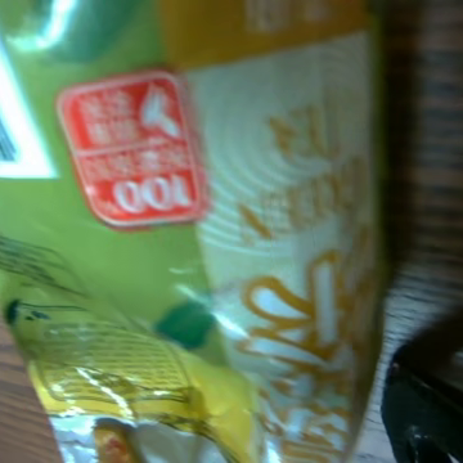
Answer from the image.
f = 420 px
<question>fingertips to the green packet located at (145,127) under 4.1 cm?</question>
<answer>nope</answer>
